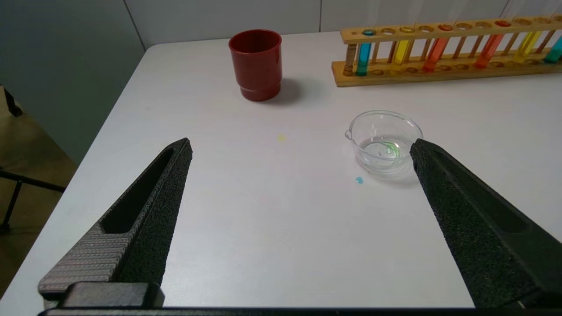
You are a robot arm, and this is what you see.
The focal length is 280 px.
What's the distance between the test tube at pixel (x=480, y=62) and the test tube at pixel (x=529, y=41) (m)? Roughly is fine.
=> 0.07 m
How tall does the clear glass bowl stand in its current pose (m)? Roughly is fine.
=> 0.04 m
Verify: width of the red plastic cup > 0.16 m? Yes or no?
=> no
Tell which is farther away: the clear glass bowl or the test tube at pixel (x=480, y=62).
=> the test tube
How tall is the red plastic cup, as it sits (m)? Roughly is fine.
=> 0.09 m
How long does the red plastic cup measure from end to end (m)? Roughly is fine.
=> 0.11 m
